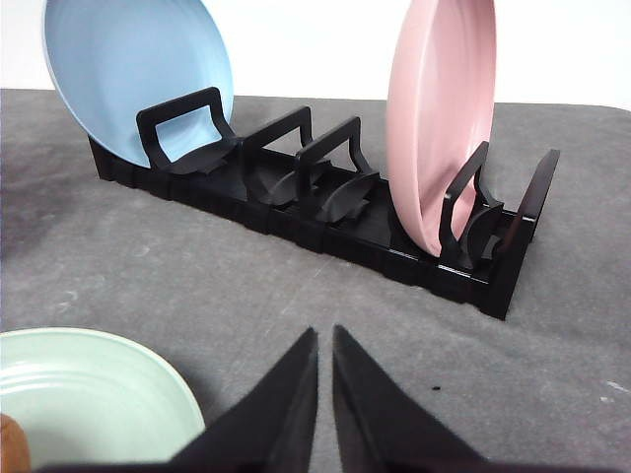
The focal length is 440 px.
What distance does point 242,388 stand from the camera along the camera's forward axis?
0.816 feet

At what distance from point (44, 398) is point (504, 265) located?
0.274 metres

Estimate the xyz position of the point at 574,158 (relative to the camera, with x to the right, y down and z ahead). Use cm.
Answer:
(29.2, -9.0, 52.3)

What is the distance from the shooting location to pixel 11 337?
0.243 metres

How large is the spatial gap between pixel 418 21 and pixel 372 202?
0.193 m

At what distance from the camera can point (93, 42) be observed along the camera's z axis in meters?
0.396

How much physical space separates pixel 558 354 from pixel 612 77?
56.9 cm

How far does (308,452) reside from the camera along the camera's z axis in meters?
0.099

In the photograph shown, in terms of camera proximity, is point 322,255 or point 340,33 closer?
point 322,255

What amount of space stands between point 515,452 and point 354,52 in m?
0.587

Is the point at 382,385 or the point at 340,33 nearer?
the point at 382,385

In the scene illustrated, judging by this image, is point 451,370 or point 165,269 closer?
point 451,370

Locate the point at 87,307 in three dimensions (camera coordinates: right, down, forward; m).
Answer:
(-0.158, 0.049, 0.299)

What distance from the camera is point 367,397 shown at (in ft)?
0.281

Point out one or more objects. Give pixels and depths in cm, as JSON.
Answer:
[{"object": "blue plate", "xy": [133, 74], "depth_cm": 43.2}, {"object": "black plate rack", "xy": [325, 202], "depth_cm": 36.6}, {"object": "pink plate", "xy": [439, 109], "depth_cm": 35.3}, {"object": "potato", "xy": [8, 438], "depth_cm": 17.5}]

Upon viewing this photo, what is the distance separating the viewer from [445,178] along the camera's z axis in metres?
0.376

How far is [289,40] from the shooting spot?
66.0 cm

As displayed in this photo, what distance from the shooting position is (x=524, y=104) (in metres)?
0.687
